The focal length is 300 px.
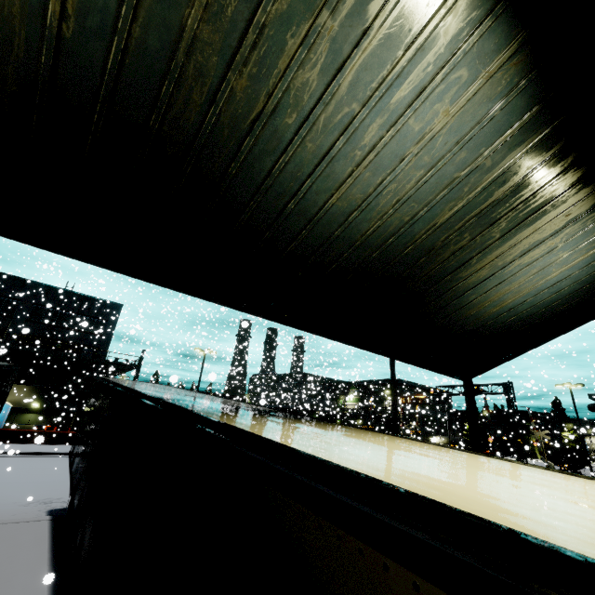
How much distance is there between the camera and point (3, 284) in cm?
3055

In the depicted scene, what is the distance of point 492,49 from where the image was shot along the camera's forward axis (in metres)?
3.30

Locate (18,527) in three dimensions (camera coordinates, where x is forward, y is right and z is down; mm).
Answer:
(8102, -7608, 6266)

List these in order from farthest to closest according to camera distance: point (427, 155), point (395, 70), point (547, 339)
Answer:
1. point (547, 339)
2. point (427, 155)
3. point (395, 70)

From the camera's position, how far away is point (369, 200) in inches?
178

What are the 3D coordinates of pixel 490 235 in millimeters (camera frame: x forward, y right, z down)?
(5504, 3569, -1144)

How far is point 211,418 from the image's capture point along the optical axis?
257 cm

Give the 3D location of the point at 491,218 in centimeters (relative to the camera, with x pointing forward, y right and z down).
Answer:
(520, 339, -137)

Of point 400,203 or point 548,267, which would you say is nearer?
point 400,203

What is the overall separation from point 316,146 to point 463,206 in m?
2.76

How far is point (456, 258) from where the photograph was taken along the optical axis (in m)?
5.84

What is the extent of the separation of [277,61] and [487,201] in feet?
12.7

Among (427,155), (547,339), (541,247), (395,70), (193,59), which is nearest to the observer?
(193,59)

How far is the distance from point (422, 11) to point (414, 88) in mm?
663

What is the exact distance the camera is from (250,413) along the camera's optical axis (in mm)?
4273

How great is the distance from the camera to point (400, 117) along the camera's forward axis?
3686 mm

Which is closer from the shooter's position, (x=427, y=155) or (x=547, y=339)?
(x=427, y=155)

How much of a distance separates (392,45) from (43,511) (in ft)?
51.3

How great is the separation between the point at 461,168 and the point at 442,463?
158 inches

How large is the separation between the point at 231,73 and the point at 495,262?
5863mm

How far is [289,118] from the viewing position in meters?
3.50

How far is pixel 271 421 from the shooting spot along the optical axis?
3463mm

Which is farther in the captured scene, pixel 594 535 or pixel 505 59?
pixel 505 59
